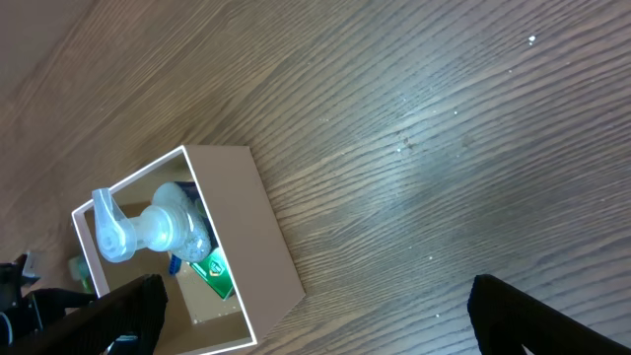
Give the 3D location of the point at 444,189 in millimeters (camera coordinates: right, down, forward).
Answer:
(123, 13, 300)

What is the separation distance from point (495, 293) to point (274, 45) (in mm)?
342

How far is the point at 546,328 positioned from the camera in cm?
6.3

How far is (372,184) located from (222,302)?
0.820 feet

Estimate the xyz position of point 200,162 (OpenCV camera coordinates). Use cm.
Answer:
(-10.4, -1.3, 29.8)

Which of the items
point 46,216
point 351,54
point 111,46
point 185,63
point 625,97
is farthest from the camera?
point 46,216

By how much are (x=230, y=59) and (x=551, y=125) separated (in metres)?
0.34

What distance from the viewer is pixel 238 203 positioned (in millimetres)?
319

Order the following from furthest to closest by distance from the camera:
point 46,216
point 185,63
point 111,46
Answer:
point 46,216 → point 111,46 → point 185,63

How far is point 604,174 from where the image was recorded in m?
0.25

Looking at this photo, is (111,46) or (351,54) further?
(111,46)

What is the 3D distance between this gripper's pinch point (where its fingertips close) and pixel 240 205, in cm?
23.8

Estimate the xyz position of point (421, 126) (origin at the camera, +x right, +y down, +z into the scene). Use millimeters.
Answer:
(103, -47, 304)

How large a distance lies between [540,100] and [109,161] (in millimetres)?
542

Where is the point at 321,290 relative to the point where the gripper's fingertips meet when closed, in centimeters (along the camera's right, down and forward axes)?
(1.1, 9.2, 26.1)

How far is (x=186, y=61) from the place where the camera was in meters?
0.41

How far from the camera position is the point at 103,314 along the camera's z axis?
0.231ft

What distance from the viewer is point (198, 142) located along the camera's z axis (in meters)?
0.41

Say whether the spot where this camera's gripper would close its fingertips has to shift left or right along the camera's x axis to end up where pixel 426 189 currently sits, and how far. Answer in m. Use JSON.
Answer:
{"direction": "right", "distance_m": 0.109}

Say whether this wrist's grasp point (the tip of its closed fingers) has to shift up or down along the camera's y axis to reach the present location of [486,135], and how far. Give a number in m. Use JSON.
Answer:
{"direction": "up", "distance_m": 0.071}

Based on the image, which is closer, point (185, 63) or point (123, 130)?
point (185, 63)

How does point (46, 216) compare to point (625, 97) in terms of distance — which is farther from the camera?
point (46, 216)

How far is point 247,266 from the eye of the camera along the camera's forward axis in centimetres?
29.4

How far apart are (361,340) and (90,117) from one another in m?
0.50

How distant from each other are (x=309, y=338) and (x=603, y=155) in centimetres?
33.2

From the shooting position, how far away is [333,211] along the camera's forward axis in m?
0.34

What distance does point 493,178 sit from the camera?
0.929 feet
